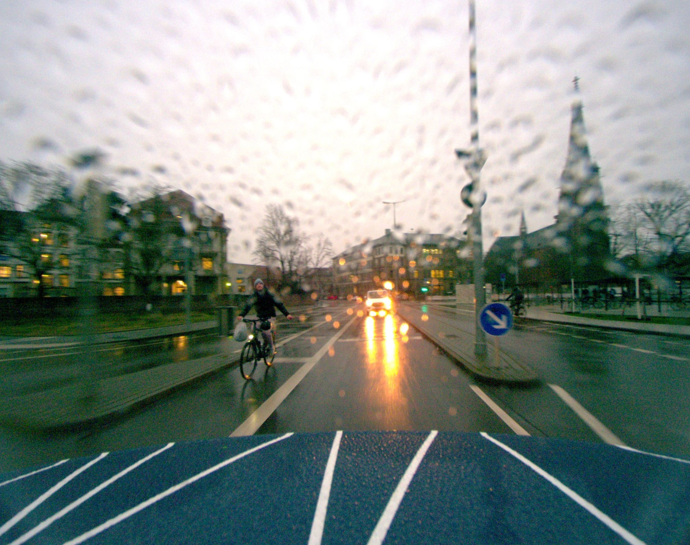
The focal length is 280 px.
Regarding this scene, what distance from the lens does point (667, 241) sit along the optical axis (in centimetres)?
5182

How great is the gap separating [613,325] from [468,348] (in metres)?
12.5

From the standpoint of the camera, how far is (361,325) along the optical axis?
15.0 meters

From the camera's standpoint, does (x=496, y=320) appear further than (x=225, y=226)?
No

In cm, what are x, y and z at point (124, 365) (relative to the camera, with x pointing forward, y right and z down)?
(745, -607, 255)

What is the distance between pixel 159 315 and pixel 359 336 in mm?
20016

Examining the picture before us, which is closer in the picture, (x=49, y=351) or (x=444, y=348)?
(x=444, y=348)

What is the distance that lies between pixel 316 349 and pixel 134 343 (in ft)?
28.6

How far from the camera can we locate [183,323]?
1789cm

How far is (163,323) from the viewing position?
1795cm

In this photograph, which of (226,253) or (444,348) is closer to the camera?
(444,348)

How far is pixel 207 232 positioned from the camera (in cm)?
5166

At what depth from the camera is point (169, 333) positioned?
14158 millimetres

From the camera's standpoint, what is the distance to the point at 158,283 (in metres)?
40.6

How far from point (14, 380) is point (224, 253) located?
171ft

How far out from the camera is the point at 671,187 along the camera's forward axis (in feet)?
161

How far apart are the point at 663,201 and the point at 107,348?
80.4 meters

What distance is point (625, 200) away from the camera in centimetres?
5809

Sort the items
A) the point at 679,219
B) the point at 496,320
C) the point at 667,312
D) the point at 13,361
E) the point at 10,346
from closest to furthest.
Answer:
the point at 496,320 → the point at 13,361 → the point at 10,346 → the point at 667,312 → the point at 679,219

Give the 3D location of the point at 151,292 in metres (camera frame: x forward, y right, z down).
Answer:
(39.94, -28.03, 2.93)

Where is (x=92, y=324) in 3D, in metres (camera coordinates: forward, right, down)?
(16.64, -15.36, 3.14)

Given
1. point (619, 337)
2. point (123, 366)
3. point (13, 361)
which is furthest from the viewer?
point (619, 337)

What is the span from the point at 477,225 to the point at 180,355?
30.2 feet
